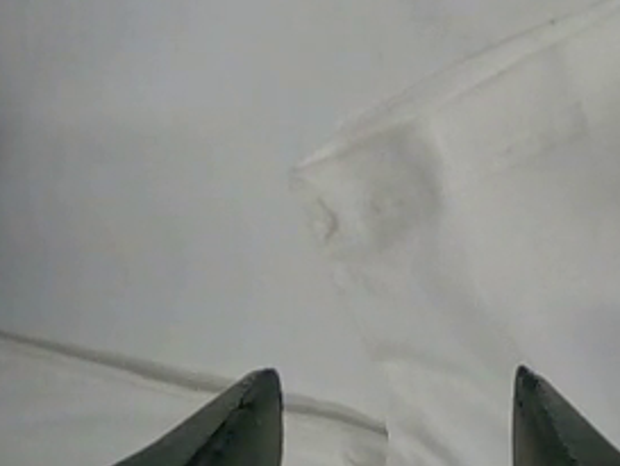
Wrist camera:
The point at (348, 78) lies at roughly 23 cm from the camera.
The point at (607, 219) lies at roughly 20 cm from the camera.
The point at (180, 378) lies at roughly 29 cm from the camera.
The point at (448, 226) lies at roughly 22 cm from the camera.
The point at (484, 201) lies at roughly 22 cm from the camera.
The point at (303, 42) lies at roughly 24 cm from the camera.
